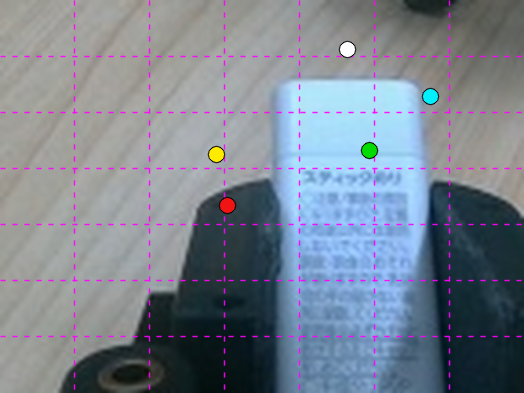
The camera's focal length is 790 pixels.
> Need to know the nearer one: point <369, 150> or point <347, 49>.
Point <369, 150>
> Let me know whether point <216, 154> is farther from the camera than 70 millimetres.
Yep
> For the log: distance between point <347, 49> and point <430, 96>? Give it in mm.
~24 millimetres
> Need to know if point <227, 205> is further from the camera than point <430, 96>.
Nope
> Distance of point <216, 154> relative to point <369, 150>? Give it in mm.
~74 millimetres
